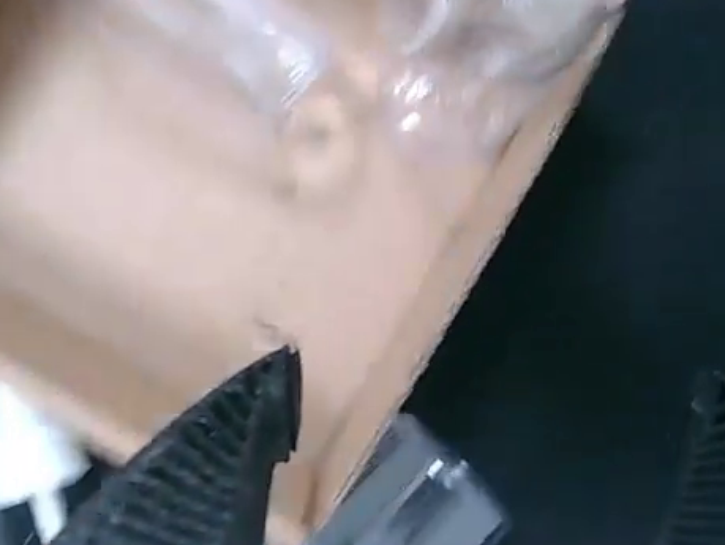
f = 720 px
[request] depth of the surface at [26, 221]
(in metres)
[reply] I'd estimate 0.210 metres.
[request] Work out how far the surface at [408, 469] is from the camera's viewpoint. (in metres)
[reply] Roughly 0.206 metres.
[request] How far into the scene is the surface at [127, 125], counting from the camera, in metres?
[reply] Roughly 0.213 metres.
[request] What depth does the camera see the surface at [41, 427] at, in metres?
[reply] It's roughly 0.195 metres from the lens.
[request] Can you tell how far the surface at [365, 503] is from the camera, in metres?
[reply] Roughly 0.206 metres from the viewpoint.
